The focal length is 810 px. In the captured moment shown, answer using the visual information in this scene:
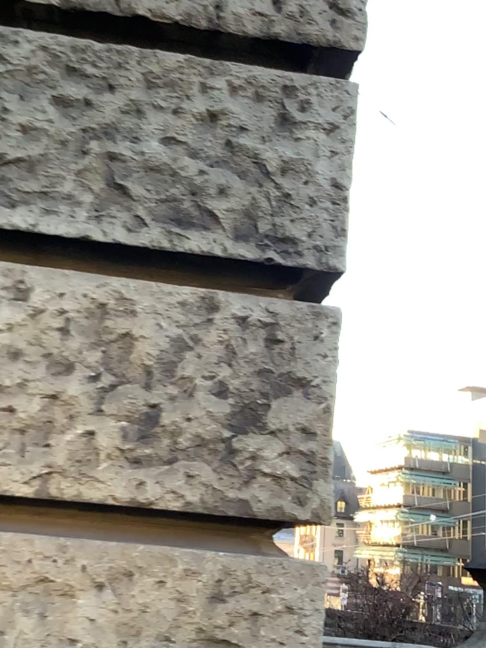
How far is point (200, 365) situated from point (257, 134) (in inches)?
20.0

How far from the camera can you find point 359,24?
1.80 meters

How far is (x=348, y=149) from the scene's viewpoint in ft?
5.64

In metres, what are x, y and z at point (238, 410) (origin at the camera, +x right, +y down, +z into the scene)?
(-0.01, 0.16, 1.54)

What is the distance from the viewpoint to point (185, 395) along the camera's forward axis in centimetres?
154

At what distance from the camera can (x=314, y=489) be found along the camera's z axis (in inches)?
60.7

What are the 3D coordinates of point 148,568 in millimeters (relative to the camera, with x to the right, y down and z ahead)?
(-169, 437, 1438)

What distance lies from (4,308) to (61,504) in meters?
0.39

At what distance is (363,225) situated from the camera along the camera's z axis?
1.73 metres

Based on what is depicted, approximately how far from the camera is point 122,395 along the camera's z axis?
152 centimetres

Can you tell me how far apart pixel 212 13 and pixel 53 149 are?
470 millimetres

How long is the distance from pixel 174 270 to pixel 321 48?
0.60 metres

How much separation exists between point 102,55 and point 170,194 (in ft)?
1.12

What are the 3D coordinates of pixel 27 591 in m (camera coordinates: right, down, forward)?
(-0.38, 0.47, 1.41)

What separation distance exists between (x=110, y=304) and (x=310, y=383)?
1.38 ft

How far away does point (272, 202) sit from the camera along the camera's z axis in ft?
5.46

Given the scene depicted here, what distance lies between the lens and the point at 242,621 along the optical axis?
1.44m

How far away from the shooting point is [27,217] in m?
1.59
